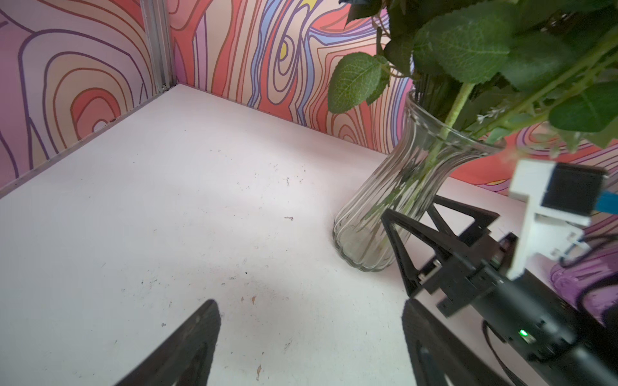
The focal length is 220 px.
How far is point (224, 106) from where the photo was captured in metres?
0.514

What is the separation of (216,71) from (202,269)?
46.4 cm

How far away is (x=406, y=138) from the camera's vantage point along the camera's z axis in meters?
0.237

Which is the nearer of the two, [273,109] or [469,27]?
[469,27]

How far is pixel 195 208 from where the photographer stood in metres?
0.306

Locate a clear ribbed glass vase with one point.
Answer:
(382, 205)

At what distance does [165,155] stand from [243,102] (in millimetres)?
279

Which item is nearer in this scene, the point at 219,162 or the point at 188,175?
the point at 188,175

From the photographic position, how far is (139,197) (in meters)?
0.294

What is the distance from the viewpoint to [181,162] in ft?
1.167

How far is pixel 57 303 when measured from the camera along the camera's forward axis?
20.1 cm

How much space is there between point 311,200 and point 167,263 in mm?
221

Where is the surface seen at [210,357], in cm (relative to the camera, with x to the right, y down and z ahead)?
(-4.3, 6.7, 9.3)

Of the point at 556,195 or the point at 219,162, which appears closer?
the point at 556,195

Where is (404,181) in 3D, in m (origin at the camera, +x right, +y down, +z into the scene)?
(0.104, -0.009, 0.241)

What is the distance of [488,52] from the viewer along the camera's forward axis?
0.131 meters

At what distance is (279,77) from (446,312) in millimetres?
530

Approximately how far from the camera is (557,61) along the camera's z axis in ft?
0.426
